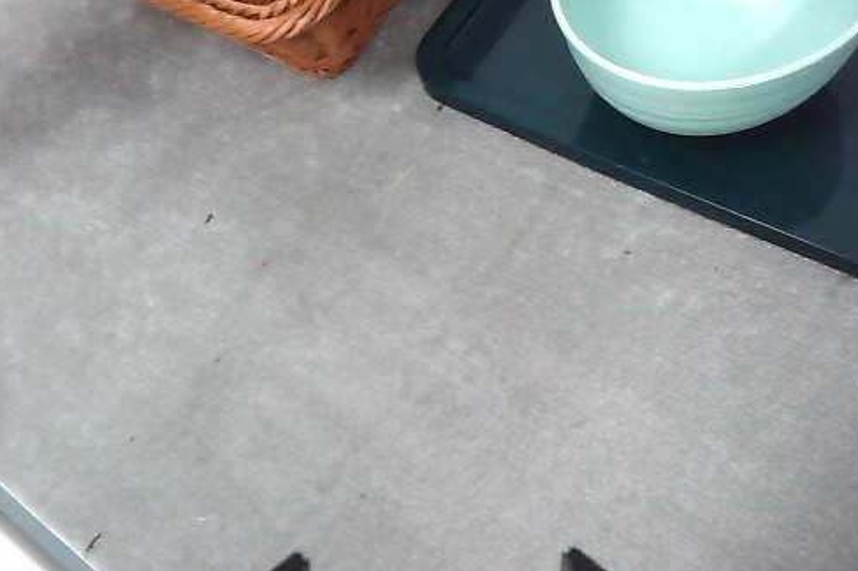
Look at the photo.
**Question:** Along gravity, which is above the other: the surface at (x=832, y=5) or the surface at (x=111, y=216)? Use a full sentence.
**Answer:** The one that's higher is the surface at (x=832, y=5).

